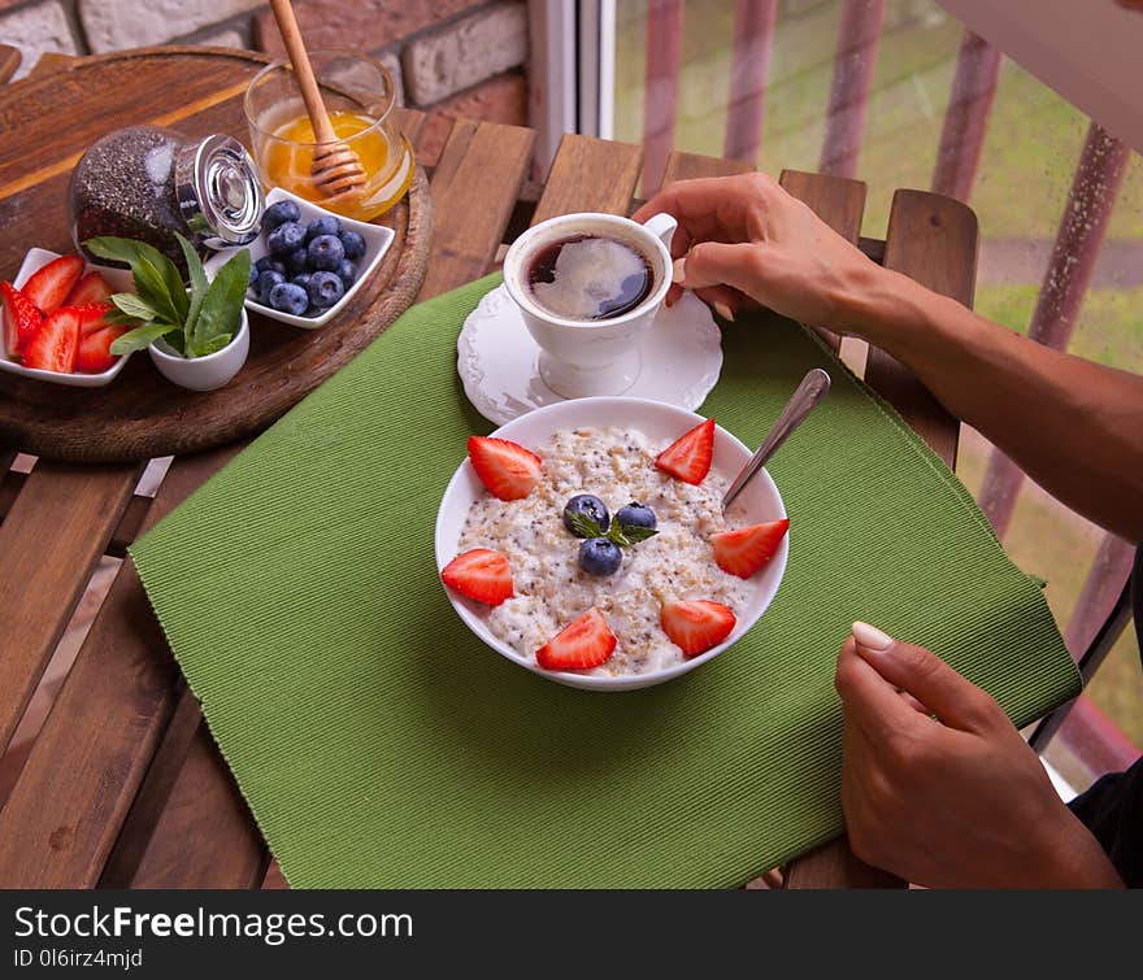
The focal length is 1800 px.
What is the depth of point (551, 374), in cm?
90.6
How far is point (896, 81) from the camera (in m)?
1.197
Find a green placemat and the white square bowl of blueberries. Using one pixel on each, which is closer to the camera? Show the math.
Green placemat: at (508, 737), depth: about 80.4 cm
White square bowl of blueberries: at (308, 261), depth: about 94.1 cm
Depths: 80.4 < 94.1
Closer to the camera: green placemat
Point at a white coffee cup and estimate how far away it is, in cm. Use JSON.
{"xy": [589, 339], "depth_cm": 86.7}
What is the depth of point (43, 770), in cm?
80.2
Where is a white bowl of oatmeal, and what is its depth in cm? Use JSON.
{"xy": [646, 566], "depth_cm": 80.9}
